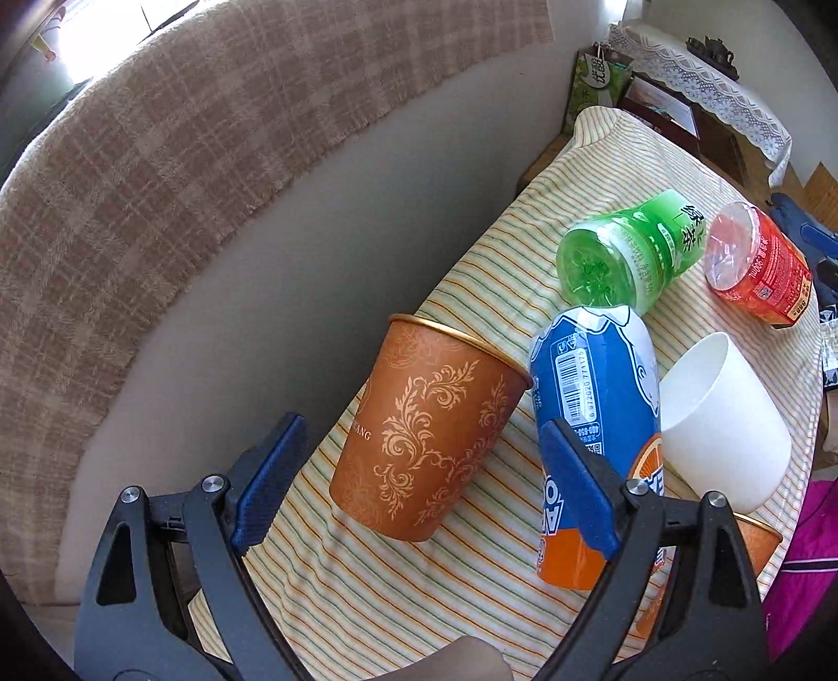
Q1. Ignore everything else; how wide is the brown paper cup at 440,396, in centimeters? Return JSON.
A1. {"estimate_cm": 5}

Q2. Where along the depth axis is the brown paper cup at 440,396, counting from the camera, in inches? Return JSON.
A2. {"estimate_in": 4}

